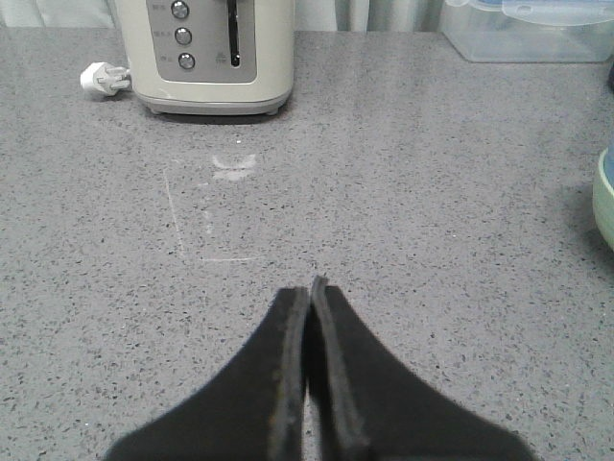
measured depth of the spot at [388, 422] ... 0.06 metres.
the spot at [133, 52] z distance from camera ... 0.40 metres.
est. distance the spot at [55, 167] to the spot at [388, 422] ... 0.39 metres.
